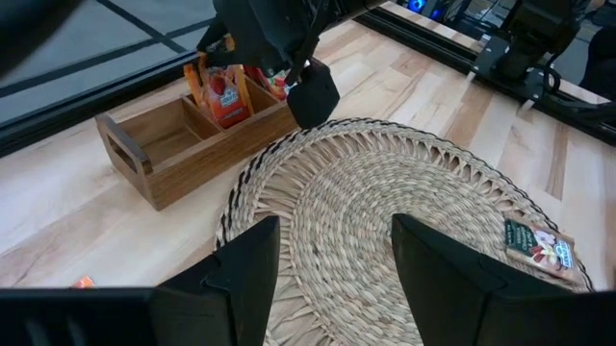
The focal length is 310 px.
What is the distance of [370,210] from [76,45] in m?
2.051

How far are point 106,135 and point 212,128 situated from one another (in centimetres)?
9.2

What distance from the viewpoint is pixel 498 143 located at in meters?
0.459

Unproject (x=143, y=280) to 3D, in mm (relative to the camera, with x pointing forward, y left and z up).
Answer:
(242, 130, -82)

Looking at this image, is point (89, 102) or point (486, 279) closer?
point (486, 279)

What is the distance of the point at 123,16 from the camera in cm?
194.9

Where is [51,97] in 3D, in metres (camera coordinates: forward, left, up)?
(0.332, 0.278, 0.085)

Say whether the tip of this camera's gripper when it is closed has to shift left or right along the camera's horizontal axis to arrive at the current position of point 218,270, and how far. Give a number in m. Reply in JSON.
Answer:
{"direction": "left", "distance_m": 0.030}

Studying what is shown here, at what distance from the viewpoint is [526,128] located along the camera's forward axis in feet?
1.649

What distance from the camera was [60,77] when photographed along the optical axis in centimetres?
151.0

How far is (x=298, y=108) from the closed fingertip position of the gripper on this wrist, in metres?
0.175

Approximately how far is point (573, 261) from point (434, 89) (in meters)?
0.316

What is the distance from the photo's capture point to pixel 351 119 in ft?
1.377

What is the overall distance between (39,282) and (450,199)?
38.8 centimetres

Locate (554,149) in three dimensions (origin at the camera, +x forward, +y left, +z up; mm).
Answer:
(479, -380, 42)

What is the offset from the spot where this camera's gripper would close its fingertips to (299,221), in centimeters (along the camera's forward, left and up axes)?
(19.1, 2.0, -2.5)

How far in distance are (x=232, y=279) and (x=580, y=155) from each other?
0.607m

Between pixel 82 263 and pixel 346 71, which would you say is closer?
pixel 82 263

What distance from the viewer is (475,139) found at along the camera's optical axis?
0.454 meters

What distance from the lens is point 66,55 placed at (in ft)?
5.313

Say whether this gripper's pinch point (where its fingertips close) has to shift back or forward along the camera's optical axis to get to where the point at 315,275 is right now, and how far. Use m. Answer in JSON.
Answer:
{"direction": "forward", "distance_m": 0.159}

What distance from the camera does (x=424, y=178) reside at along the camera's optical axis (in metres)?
0.373

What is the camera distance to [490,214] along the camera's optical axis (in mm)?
356

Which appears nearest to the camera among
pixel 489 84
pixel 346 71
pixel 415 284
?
pixel 415 284

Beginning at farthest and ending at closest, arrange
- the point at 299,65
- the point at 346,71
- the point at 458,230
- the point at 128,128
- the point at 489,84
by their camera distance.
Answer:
the point at 489,84, the point at 346,71, the point at 458,230, the point at 128,128, the point at 299,65

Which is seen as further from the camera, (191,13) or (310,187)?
(191,13)

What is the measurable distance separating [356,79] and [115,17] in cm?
209.4
